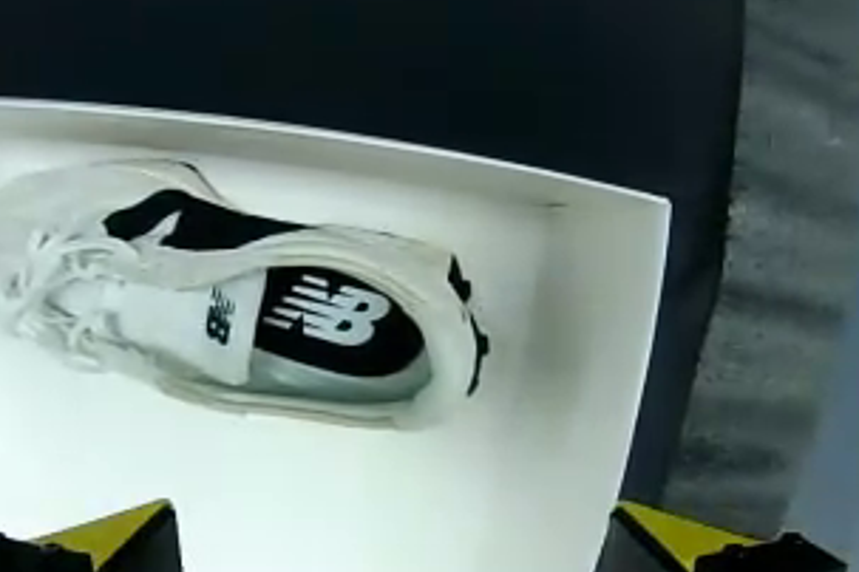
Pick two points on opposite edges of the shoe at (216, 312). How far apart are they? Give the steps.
Real span ~ 8.7 cm
Edges: (189, 401), (247, 214)
Span in the image = sqrt((247 - 189)**2 + (401 - 214)**2) = 196 px
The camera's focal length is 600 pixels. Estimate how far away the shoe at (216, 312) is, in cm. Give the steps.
Distance from the camera = focal length * real span / span in the image = 600 * 8.7 / 196 = 26.6 cm
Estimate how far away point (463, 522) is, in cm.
34.7
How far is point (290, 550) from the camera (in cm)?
34.7
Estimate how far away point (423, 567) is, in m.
0.350
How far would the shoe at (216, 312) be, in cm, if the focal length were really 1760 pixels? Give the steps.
Distance from the camera = focal length * real span / span in the image = 1760 * 8.7 / 196 = 78.1 cm
